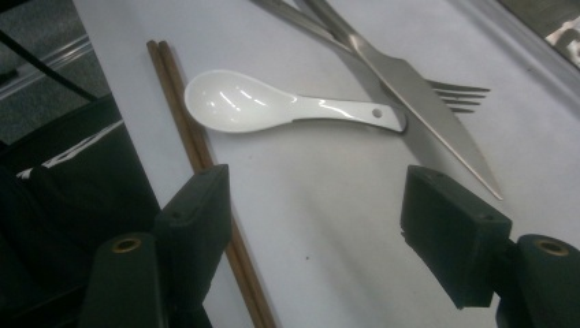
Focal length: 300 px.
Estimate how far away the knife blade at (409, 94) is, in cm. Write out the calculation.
Actual span ~ 2.1 cm
Edge pixels: (401, 103), (426, 79)
Apparent span = sqrt((426 - 401)**2 + (103 - 79)**2) = 35 px
Distance = focal length * actual span / apparent span = 300 * 2.1 / 35 = 18.0 cm
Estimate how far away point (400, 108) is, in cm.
18.7
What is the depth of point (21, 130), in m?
1.012
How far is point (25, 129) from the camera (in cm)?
101.4
